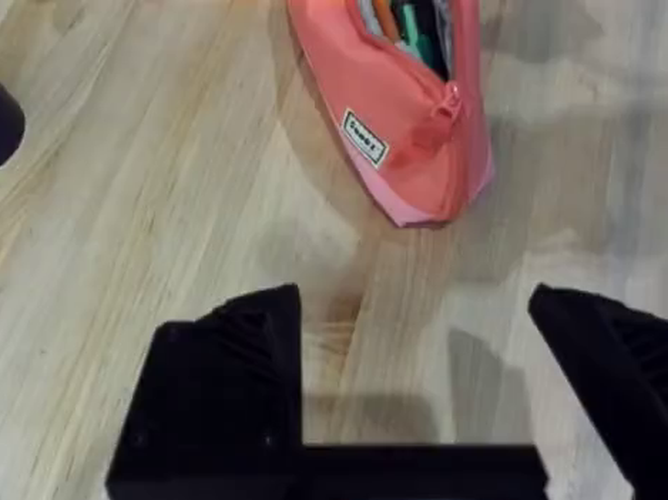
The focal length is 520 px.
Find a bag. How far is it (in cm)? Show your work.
Pixel: (406, 114)
Opposite edges: (386, 38), (403, 226)
Span in the image = sqrt((403 - 386)**2 + (226 - 38)**2) = 189 px
Actual span ~ 11.0 cm
Distance from the camera = focal length * actual span / span in the image = 520 * 11.0 / 189 = 30.3 cm
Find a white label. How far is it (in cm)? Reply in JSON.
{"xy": [368, 143], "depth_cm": 31.5}
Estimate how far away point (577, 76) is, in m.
0.375
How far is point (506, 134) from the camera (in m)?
0.360
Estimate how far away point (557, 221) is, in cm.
33.9
